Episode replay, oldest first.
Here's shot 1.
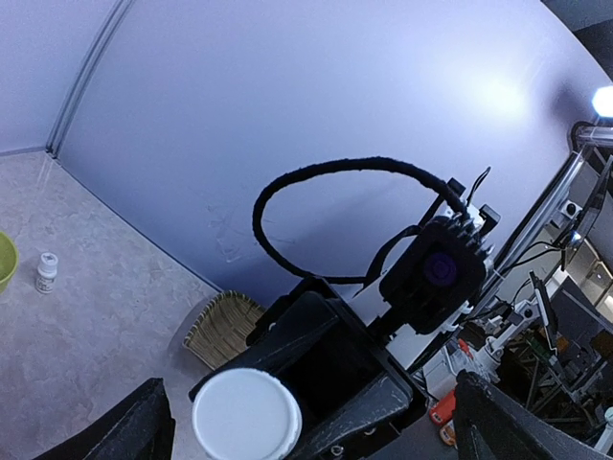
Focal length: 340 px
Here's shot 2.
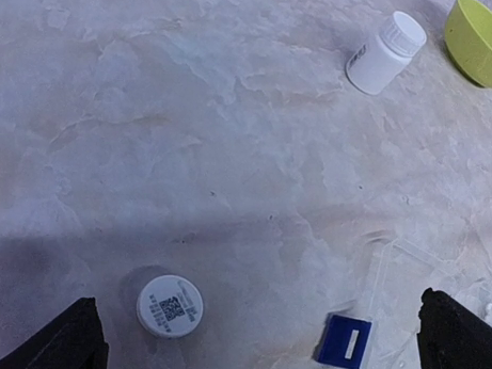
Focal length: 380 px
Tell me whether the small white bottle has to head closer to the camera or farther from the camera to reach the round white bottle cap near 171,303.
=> Closer.
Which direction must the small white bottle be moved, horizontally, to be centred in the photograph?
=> Left.
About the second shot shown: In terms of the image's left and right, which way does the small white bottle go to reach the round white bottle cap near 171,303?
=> Left.
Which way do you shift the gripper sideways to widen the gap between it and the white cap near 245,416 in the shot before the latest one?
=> Right.
